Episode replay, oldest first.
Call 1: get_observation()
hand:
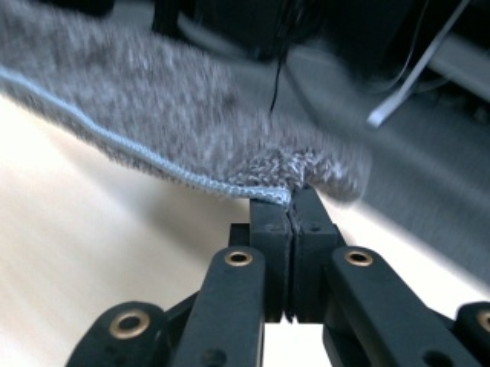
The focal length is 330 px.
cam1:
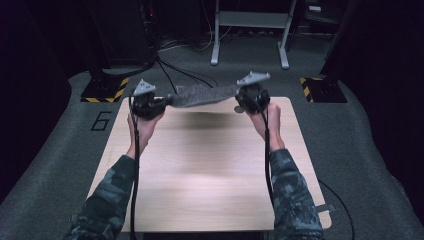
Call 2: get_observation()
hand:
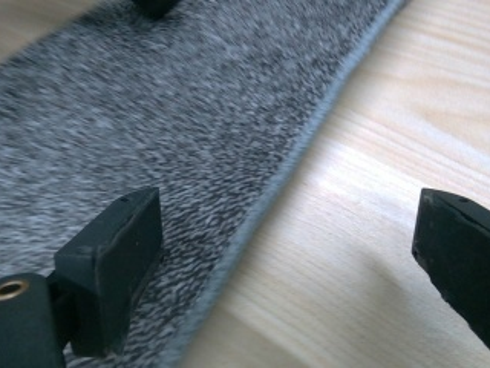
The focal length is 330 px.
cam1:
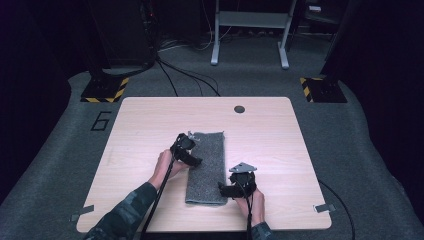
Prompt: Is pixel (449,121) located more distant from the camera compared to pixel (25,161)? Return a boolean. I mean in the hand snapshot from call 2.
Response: true

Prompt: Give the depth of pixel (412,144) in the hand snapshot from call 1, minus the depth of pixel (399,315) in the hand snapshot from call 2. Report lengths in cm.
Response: 147.8 cm

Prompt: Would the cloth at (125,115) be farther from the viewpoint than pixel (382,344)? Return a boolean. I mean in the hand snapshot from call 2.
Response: true

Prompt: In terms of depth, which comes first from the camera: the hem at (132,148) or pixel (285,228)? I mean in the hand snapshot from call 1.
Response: pixel (285,228)

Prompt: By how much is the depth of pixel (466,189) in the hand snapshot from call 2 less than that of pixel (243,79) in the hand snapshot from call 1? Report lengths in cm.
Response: 148.1 cm

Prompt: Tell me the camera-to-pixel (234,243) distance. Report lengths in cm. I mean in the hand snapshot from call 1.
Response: 8.8 cm

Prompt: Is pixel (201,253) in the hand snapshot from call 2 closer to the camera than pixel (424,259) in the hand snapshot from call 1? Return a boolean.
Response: true

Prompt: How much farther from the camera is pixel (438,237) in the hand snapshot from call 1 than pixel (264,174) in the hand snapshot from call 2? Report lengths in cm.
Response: 116.9 cm

